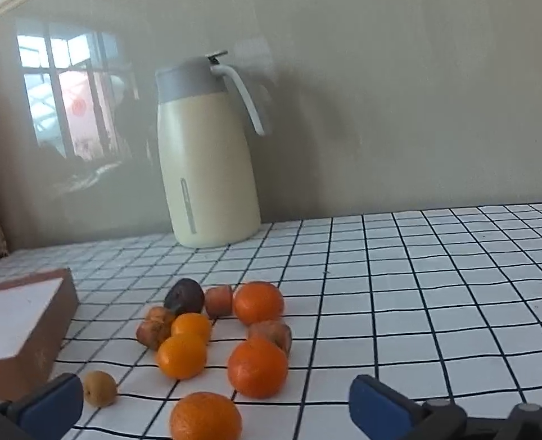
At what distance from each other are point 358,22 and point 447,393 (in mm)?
572

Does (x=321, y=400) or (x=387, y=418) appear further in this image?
(x=321, y=400)

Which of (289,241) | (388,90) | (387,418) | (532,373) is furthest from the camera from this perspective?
(388,90)

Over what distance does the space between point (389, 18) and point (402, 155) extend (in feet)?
0.740

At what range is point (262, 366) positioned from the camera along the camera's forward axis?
9.84 inches

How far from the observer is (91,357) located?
0.329m

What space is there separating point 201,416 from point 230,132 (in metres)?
0.444

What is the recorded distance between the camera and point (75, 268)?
605 mm

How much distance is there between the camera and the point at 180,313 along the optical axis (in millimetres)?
366

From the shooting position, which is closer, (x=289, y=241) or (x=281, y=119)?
(x=289, y=241)

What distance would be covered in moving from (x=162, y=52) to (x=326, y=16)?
0.933ft

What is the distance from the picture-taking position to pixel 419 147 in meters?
0.643

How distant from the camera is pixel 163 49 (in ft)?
2.223

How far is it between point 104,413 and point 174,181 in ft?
1.261

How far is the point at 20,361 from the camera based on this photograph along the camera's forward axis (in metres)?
0.253

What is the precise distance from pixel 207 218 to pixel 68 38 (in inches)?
19.03

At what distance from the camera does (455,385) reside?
236mm

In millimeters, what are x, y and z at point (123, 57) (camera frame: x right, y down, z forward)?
(-256, -304, 693)

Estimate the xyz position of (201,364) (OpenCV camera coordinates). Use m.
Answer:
(-0.049, 0.103, 0.284)

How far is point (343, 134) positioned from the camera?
26.06 inches

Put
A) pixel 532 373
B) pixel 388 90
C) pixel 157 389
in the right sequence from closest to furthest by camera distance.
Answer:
pixel 532 373
pixel 157 389
pixel 388 90

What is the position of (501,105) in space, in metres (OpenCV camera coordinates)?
(0.380, -0.198, 0.599)

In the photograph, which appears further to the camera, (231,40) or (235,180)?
(231,40)
